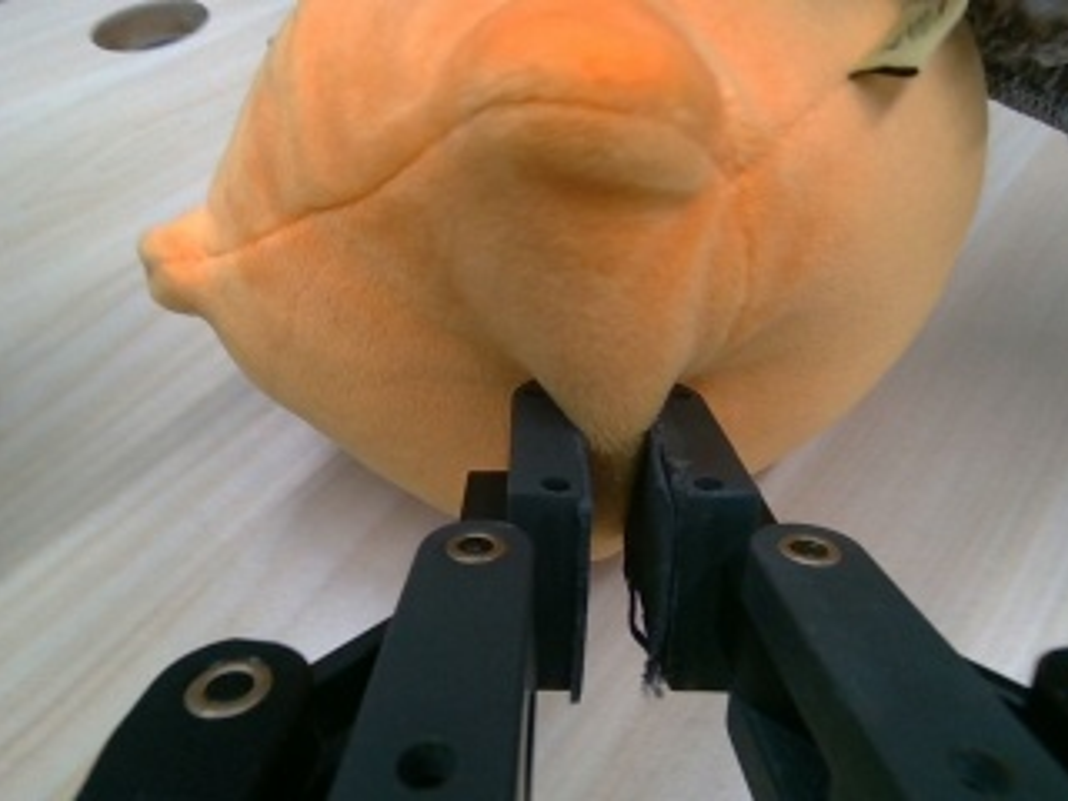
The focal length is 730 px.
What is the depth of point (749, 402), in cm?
11.3
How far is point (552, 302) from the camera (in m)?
0.086
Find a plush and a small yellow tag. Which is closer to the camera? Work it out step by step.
Plush: pixel (605, 198), depth: about 9.3 cm
Small yellow tag: pixel (926, 31), depth: about 11.3 cm
Comparison: 9.3 < 11.3
Closer: plush
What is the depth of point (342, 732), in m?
0.064
